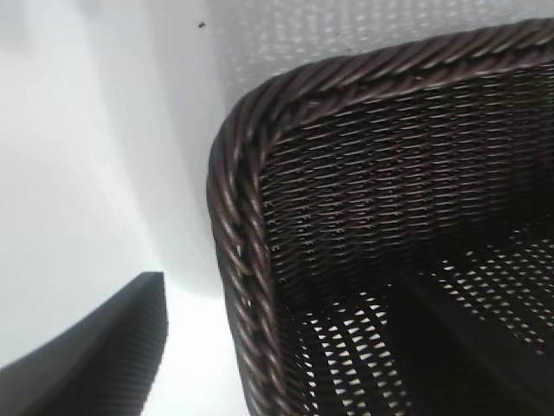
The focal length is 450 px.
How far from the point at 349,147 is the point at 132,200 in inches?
4.59

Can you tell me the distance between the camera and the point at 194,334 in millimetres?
260

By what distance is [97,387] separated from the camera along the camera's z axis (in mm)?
81

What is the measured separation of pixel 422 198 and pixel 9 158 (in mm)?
219

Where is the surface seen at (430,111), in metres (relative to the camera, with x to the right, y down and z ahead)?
(0.083, -0.048, 0.253)

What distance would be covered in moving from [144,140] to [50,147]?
4.1 centimetres

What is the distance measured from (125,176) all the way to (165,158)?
0.069 feet

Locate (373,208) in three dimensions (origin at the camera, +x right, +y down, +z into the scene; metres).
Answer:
(0.053, 0.007, 0.261)

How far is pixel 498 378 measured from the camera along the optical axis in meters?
0.072

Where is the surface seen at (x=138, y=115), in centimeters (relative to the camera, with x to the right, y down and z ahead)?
(-6.9, -3.9, 21.5)

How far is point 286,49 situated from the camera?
0.229 m

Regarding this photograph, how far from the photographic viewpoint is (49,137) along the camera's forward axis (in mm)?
206

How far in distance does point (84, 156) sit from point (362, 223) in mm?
153

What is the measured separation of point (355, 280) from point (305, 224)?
0.174 feet

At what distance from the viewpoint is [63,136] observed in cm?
20.7

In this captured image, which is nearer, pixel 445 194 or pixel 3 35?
pixel 3 35

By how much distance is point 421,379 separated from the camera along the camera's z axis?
0.099 m

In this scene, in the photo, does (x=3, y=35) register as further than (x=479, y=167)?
No

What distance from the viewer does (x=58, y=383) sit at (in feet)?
0.226

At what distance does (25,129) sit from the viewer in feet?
0.660
